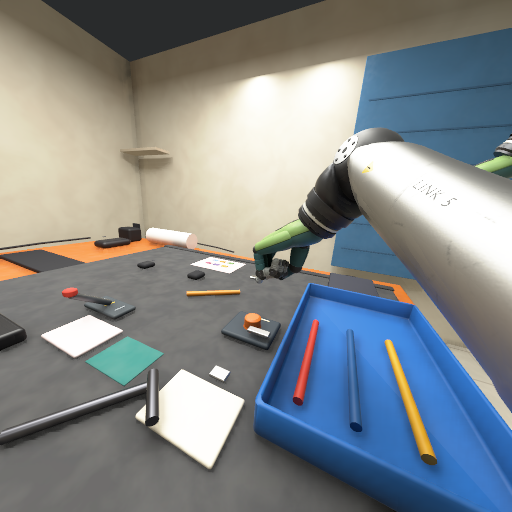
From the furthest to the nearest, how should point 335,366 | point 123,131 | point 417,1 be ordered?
point 123,131 > point 417,1 > point 335,366

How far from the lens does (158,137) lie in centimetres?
239.7

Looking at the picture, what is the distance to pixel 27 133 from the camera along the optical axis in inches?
66.56

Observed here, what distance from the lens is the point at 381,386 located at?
0.336m

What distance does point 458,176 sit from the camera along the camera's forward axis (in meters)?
0.106

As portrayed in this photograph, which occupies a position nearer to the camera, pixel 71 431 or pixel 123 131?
pixel 71 431

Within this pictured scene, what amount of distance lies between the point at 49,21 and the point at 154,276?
2.746m

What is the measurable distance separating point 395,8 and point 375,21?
12.2 centimetres

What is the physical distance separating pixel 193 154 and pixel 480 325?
8.599 ft

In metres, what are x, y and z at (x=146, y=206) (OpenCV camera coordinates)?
(-1.556, -0.703, 2.736)

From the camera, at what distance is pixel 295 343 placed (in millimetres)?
428

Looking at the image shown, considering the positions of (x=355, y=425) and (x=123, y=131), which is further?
(x=123, y=131)

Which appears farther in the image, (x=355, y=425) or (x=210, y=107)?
(x=210, y=107)

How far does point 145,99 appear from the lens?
235.3cm

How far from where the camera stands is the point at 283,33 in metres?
1.646

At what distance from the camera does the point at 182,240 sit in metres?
1.251

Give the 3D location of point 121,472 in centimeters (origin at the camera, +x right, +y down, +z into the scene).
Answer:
(-15.2, 24.5, 21.8)

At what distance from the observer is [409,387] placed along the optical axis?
323 millimetres

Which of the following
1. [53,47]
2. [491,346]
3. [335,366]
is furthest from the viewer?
[53,47]

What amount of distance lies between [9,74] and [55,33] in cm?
60.7

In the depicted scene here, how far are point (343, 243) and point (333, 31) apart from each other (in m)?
1.668

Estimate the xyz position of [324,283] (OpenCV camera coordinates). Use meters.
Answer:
(0.287, 0.115, 0.807)

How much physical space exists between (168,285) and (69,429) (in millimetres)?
460
